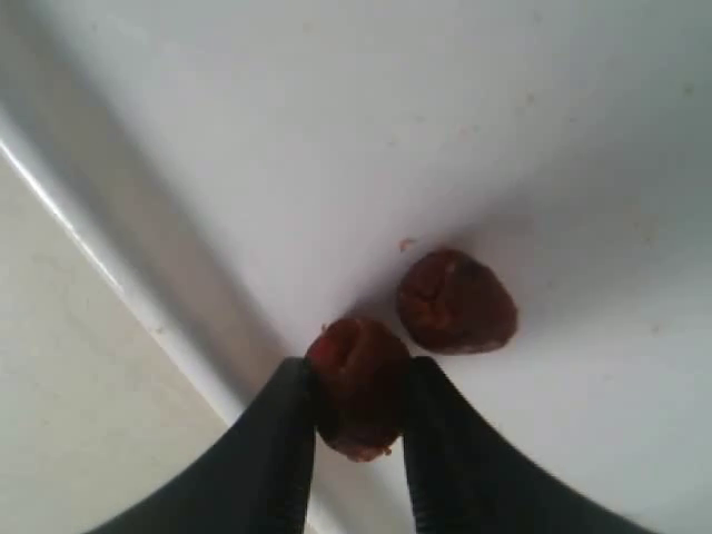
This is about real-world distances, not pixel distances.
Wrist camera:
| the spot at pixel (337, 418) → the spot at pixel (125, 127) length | 7 cm |
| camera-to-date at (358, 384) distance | 11 cm |
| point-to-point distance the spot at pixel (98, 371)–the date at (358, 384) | 7 cm |
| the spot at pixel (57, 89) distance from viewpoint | 11 cm |
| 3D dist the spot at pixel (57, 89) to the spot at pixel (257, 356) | 7 cm |
